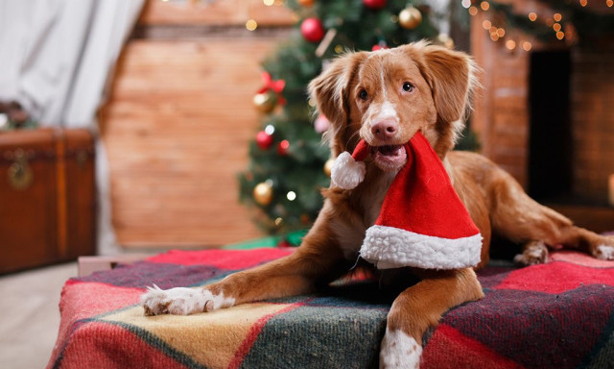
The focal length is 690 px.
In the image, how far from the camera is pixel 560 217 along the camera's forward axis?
92.7 inches

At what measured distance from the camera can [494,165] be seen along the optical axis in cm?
238

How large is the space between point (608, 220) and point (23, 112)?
346 centimetres

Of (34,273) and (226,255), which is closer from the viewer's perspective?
(226,255)

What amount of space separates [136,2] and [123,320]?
10.6 ft

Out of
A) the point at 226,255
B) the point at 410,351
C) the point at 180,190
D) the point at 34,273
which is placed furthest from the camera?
the point at 180,190

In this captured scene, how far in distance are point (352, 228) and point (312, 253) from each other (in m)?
0.13

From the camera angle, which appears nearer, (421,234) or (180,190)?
(421,234)

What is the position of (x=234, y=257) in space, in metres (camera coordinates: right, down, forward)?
(-0.24, 0.24, 2.29)

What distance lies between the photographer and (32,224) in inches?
157

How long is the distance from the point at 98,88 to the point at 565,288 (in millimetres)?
3392

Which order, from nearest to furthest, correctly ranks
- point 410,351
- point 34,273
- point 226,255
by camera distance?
point 410,351, point 226,255, point 34,273

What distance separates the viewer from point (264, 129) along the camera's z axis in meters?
3.88

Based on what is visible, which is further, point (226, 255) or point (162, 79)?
point (162, 79)

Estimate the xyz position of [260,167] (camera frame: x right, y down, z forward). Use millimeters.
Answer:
(-262, -94, 3895)

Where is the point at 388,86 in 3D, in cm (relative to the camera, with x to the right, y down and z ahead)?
(20, -24, 172)

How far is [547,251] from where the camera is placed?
2225 mm

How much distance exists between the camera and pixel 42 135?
13.2 ft

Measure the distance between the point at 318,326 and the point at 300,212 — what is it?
2235mm

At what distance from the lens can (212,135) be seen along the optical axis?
4570 millimetres

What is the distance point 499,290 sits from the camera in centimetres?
181

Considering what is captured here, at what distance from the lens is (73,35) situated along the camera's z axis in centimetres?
436

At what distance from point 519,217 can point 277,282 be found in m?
0.92
